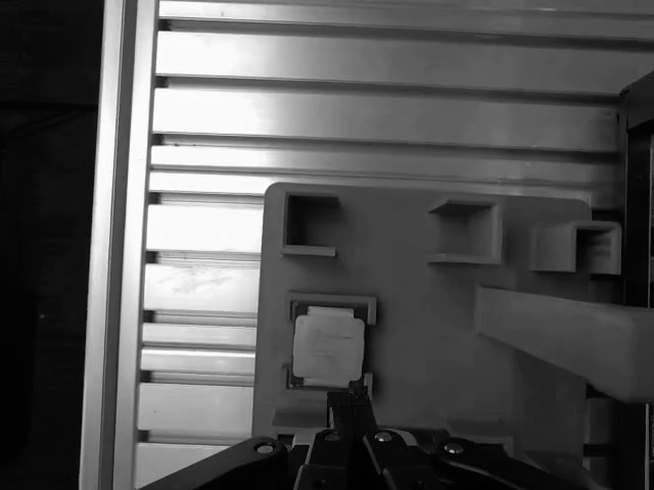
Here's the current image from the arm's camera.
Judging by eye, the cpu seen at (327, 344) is 9.8 in from the camera.
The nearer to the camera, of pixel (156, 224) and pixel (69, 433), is pixel (156, 224).
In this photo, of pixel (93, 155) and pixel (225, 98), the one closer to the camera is pixel (225, 98).
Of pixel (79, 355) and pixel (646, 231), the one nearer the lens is pixel (646, 231).
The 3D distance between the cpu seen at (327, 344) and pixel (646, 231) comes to 8.5 in.
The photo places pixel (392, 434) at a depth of 4.5 in.
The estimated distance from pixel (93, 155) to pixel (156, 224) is 39.9 in.
